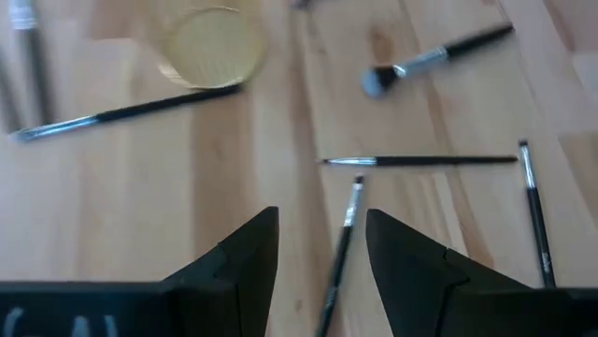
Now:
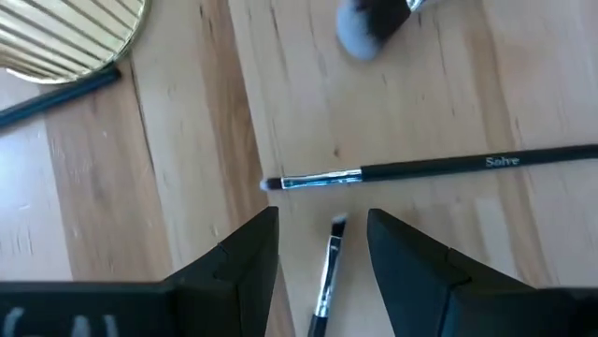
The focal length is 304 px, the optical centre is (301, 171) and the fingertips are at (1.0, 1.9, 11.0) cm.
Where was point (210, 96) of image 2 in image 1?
[291, 107]
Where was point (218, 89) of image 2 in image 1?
[295, 104]
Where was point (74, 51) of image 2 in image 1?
[216, 73]
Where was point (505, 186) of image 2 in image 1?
[450, 174]
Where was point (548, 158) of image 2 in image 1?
[470, 161]
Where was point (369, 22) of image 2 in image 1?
[379, 80]
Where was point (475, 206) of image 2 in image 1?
[434, 183]
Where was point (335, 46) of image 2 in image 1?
[360, 90]
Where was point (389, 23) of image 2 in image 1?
[388, 81]
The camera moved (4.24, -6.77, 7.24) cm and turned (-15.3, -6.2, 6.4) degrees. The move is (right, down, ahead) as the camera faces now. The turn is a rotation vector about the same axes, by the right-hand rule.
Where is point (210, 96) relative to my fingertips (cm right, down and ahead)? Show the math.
Same point in image 1: (291, 107)
Lens distortion: small
With the camera's turn undone = (291, 107) rotated by (15.3, 6.2, -6.4) degrees = (312, 15)
Shift in x = 312 - 210 = 102 px
Pixels from centre = 312 - 301 = 11 px
Depth = (focal length * move right - pixels from centre * move ahead) / shift = (304 * 4.24 - 11 * 7.24) / 102 = (1288.96 - 79.64) / 102 = 1209.32 / 102 = 11.9 cm
Right of the camera = (x - centre x) * depth / focal length = (210 - 301) * 11.9 / 304 = -3.6 cm
Down from the camera = (y - centre y) * depth / focal length = (96 - 171) * 11.9 / 304 = -2.9 cm
Offset = (right, down, depth) - fingertips = (-3.6, -2.9, 11.9) - (1.0, 1.9, 11.0) = (-4.6, -4.8, 0.9) cm
If I closed now, would that point be between the fingertips? no
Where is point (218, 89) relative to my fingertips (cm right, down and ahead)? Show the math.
Same point in image 1: (295, 104)
Lens distortion: small
With the camera's turn undone = (295, 104) rotated by (15.3, 6.2, -6.4) degrees = (316, 10)
Shift in x = 316 - 218 = 98 px
Pixels from centre = 316 - 301 = 15 px
Depth = (focal length * move right - pixels from centre * move ahead) / shift = (304 * 4.24 - 15 * 7.24) / 98 = (1288.96 - 108.6) / 98 = 1180.36 / 98 = 12.0 cm
Right of the camera = (x - centre x) * depth / focal length = (218 - 301) * 12.0 / 304 = -3.3 cm
Down from the camera = (y - centre y) * depth / focal length = (89 - 171) * 12.0 / 304 = -3.2 cm
Offset = (right, down, depth) - fingertips = (-3.3, -3.2, 12.0) - (1.0, 1.9, 11.0) = (-4.3, -5.1, 1.0) cm
If I closed now, would that point be between the fingertips? no
